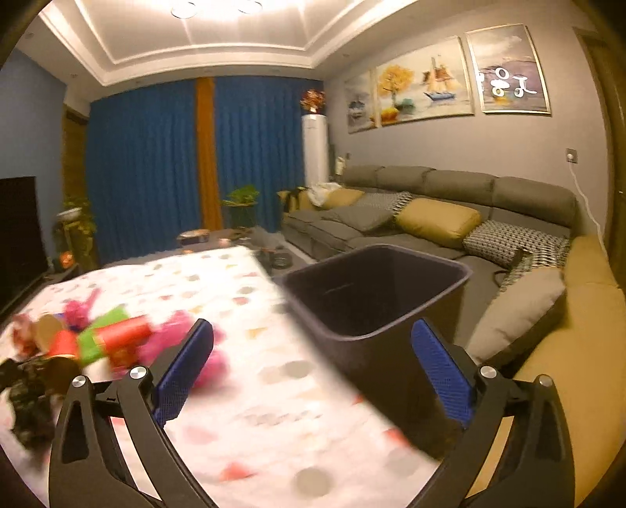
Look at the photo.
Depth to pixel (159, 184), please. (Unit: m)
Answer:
2.699 meters
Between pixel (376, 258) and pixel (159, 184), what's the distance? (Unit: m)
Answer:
3.272 meters
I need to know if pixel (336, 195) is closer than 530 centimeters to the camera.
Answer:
yes
